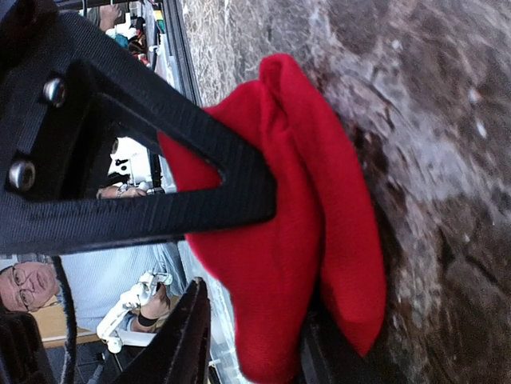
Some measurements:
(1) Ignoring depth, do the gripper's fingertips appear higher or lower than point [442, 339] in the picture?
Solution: higher
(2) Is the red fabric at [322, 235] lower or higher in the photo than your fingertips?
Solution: higher
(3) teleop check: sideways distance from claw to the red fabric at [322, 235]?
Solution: 0.016 meters right
